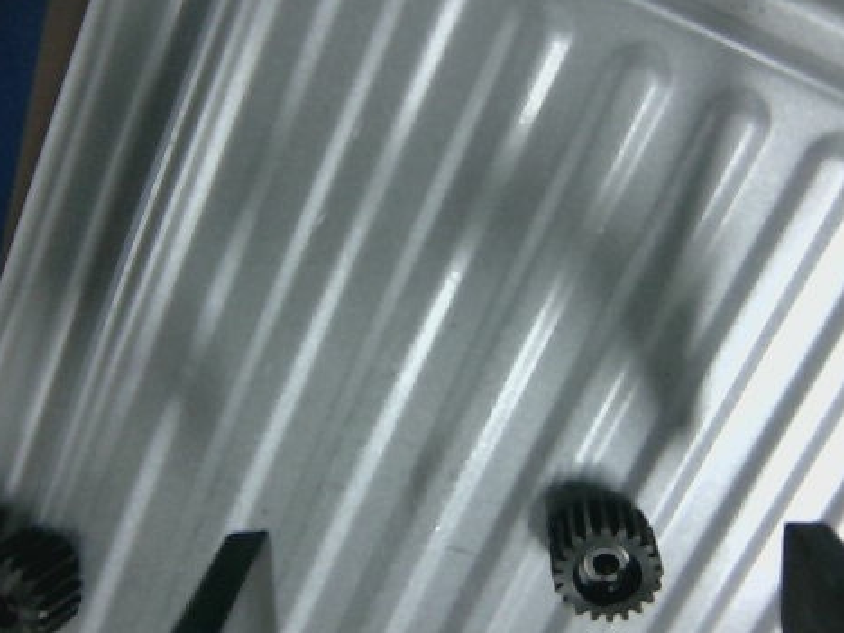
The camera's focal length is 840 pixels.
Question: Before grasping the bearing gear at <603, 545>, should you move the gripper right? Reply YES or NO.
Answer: YES

